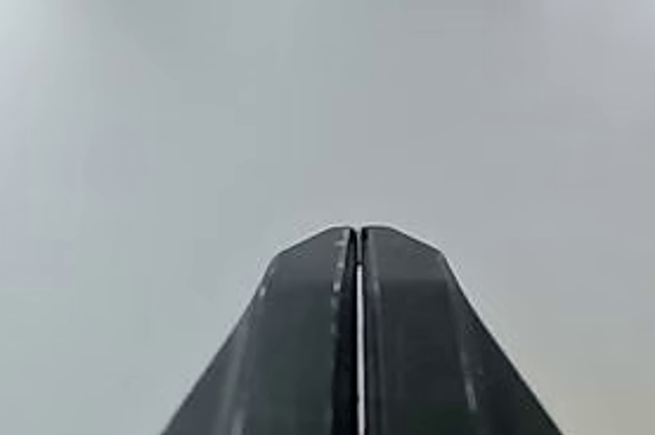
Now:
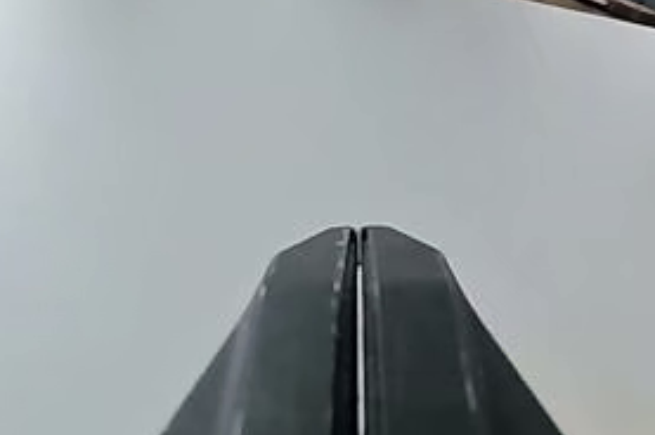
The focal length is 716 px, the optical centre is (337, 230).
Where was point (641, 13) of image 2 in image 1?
out of view
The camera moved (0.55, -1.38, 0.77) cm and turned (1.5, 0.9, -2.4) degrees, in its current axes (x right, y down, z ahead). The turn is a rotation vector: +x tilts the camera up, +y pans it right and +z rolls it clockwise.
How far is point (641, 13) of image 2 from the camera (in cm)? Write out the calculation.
Match in image 1: out of view, so can't triangulate
Estimated depth ≈ 49.9 cm
